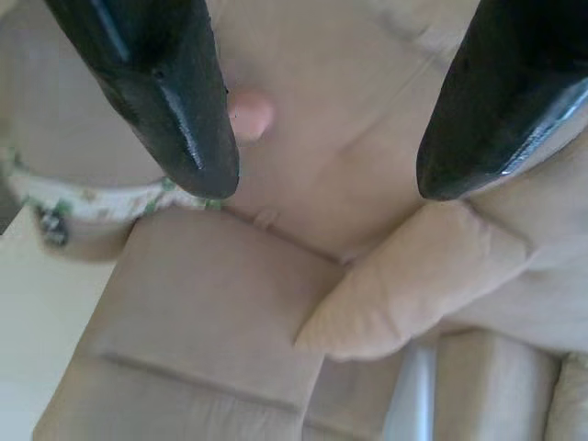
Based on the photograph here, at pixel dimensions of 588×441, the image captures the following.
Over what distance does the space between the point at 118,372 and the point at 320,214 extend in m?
0.584

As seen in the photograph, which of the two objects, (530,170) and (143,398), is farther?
(143,398)

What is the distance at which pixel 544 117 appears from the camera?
0.062m

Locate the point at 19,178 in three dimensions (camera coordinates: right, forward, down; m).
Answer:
(-0.477, 0.630, -0.085)

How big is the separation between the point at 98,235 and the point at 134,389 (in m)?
0.358

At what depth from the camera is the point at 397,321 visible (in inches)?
32.90

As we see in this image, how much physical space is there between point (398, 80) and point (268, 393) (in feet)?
2.545

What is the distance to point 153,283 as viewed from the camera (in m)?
0.849

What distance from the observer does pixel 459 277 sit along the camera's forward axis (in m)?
0.726

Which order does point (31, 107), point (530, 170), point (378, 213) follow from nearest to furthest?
point (31, 107)
point (530, 170)
point (378, 213)

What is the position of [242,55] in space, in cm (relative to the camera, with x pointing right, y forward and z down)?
(-8.2, 55.2, -25.9)

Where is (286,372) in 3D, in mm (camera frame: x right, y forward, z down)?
(-27, 944, 371)

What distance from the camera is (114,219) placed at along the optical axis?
2.523 ft

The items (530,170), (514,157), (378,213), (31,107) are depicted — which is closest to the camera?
(514,157)

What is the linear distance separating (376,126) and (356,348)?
554mm

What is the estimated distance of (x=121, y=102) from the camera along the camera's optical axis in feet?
0.200

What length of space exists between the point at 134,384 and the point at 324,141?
68.3 cm

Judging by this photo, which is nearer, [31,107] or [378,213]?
[31,107]

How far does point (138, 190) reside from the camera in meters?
0.702

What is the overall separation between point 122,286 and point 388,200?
62.1 centimetres

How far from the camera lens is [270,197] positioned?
2.800 ft

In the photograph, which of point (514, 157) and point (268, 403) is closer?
point (514, 157)

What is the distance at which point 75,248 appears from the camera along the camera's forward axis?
885 mm
